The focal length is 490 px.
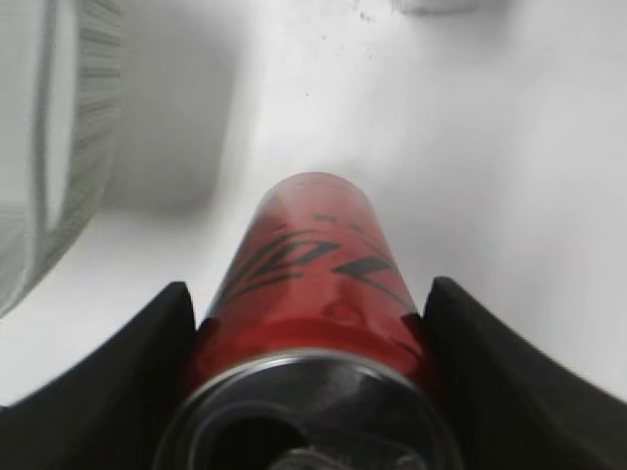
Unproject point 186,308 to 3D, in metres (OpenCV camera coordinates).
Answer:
(-0.028, 0.016, 0.111)

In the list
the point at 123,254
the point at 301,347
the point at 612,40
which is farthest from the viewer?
the point at 123,254

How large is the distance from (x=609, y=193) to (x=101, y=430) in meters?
0.261

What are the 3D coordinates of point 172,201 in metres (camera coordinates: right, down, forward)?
(-0.074, -0.018, 0.261)

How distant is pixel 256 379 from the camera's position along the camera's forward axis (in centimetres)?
7.8

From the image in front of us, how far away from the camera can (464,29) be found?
0.229 m

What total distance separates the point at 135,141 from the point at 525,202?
0.662 ft

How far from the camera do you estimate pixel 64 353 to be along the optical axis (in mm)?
292

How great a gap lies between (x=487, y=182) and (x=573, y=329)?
0.101 meters

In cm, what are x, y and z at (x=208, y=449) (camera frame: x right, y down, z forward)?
(-1.7, 3.5, 8.2)

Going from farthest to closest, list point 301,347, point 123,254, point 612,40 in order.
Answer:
point 123,254
point 612,40
point 301,347

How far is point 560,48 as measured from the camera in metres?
0.231

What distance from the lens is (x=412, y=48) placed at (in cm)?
23.2

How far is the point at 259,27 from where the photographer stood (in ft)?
0.756

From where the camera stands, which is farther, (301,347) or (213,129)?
(213,129)

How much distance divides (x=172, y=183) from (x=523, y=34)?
18.6 centimetres

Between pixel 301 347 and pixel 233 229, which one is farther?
pixel 233 229

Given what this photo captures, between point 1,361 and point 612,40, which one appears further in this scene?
point 1,361

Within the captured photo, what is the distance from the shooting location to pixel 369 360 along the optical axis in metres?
0.079

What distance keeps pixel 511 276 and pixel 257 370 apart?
0.224 meters

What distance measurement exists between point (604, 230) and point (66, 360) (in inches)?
12.08

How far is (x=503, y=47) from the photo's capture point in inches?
9.09

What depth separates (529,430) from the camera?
68mm
